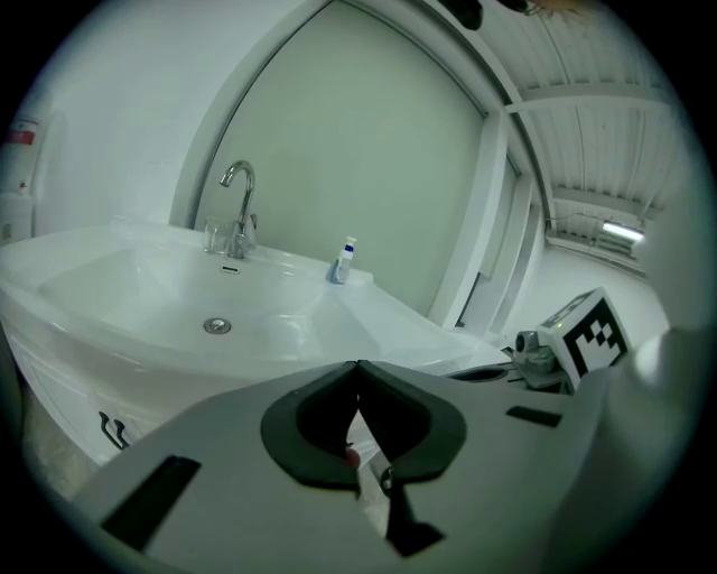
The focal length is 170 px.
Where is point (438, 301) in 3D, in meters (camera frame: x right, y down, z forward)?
(0.635, 0.127, 1.239)

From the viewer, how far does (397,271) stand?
3.294 ft

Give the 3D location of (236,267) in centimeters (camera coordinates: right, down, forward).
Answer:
(-33.0, -4.8, 40.7)

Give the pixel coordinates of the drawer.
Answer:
(77, 407)

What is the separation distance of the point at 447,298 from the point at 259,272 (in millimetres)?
1217

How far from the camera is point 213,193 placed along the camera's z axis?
48.4 cm

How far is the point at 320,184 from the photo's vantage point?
26.02 inches

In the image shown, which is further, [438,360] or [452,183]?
[452,183]

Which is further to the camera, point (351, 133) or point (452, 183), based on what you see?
point (452, 183)

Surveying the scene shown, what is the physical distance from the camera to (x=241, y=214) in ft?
1.291

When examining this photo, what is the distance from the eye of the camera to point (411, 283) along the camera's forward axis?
1.096m

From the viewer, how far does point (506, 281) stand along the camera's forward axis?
1.557 meters

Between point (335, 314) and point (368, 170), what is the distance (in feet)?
2.305

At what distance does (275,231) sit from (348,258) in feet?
1.152

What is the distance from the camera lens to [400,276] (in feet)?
3.379

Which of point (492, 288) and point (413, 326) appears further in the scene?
point (492, 288)

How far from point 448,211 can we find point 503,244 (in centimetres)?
124.4

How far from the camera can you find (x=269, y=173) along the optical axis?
0.556 metres
